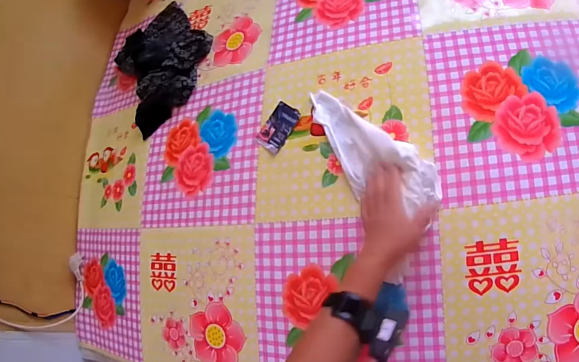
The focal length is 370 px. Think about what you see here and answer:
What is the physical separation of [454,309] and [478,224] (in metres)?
0.128

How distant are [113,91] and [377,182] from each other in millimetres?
817

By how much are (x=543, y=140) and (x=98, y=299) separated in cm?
100.3

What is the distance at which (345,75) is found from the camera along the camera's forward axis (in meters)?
0.624

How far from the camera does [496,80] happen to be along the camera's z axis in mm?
498

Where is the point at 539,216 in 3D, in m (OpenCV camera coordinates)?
(0.346, 0.054, 0.429)

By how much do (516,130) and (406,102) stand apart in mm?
183

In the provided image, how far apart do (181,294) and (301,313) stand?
0.266 m

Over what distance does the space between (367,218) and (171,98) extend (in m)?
0.537

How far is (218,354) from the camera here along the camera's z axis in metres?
0.625

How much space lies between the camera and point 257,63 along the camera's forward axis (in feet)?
2.412

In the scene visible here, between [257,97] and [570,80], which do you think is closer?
[570,80]

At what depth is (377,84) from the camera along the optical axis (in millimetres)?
593

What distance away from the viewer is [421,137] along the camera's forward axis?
0.538 m

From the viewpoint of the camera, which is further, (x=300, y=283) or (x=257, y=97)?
(x=257, y=97)

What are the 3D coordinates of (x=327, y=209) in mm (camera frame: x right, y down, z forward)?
(61, 45, 588)

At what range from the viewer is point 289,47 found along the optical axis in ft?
2.309

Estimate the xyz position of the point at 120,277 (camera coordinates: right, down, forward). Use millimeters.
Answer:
(-407, 218, 778)

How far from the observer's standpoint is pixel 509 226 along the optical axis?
44.7cm

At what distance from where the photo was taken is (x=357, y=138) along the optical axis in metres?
0.569
